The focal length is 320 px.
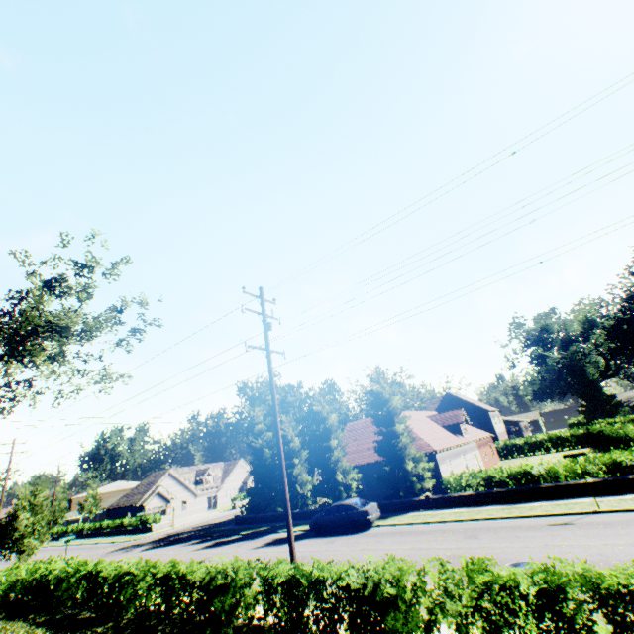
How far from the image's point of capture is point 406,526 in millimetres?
18609

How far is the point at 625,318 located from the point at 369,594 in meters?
59.3

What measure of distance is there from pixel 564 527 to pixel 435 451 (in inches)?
494

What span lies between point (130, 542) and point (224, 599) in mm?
34104

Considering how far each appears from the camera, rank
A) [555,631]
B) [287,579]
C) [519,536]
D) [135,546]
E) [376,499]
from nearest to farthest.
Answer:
[555,631], [287,579], [519,536], [376,499], [135,546]

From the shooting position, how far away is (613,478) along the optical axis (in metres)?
16.7

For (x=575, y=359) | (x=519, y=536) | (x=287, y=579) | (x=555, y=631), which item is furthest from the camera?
(x=575, y=359)

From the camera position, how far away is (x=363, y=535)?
18.5m

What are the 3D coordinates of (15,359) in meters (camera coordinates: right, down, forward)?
(-15.67, 2.19, 16.47)

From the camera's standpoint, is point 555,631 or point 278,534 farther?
point 278,534

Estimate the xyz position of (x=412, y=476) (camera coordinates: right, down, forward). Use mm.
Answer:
(7313, 12239, 24250)

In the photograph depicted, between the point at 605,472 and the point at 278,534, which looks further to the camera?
the point at 278,534

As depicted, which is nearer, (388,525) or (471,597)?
(471,597)

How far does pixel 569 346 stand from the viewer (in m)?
67.0

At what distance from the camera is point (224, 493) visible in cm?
5941

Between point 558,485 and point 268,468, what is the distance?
24257 millimetres

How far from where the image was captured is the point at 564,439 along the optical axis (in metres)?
42.2

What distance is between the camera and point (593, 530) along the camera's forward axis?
12391mm

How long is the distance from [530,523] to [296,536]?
1428 centimetres

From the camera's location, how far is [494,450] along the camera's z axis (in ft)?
144

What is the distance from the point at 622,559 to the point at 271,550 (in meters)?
16.7

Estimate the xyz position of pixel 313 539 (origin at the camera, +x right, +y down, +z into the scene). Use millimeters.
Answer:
(-217, 13911, 19828)

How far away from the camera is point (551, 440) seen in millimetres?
43094
